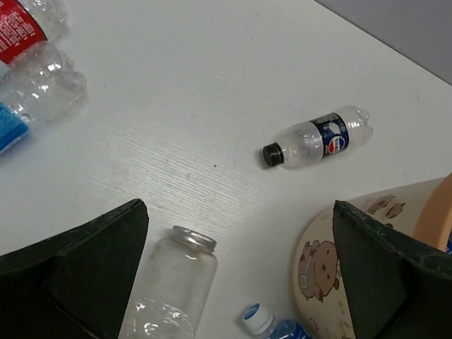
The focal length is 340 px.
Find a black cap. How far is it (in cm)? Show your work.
Pixel: (273, 155)
Endpoints: (269, 145), (276, 165)
Apparent size = sqrt((276 - 269)**2 + (165 - 145)**2) = 21 px
Actual size ~ 2.8 cm
Distance = focal length * actual size / apparent size = 340 * 2.8 / 21 = 45.3 cm
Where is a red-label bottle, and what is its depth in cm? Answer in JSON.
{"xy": [14, 15], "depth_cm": 33.3}
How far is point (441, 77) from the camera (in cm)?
61.3
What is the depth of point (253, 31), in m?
0.50
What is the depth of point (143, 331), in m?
0.36
